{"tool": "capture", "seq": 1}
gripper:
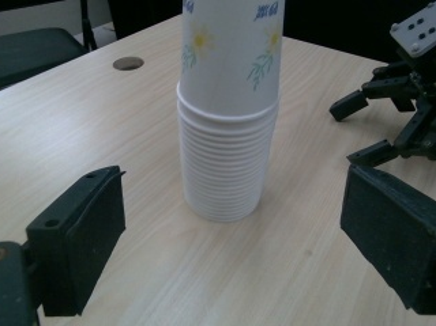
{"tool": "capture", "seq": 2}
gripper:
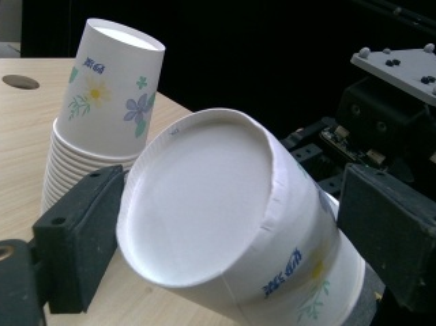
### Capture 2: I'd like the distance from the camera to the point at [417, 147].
approximately 194 millimetres

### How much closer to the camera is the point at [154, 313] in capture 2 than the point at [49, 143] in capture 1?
91 millimetres

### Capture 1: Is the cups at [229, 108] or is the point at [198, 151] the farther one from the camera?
the point at [198, 151]

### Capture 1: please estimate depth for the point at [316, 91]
approximately 423 millimetres

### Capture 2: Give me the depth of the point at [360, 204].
approximately 84 millimetres

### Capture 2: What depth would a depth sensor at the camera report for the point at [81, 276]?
approximately 67 millimetres

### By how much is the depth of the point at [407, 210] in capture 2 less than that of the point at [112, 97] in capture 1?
331 millimetres

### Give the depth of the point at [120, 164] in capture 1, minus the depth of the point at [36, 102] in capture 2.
-109 millimetres

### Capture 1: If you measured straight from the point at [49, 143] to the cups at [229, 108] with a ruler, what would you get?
approximately 246 millimetres

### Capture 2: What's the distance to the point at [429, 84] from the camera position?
approximately 170 millimetres

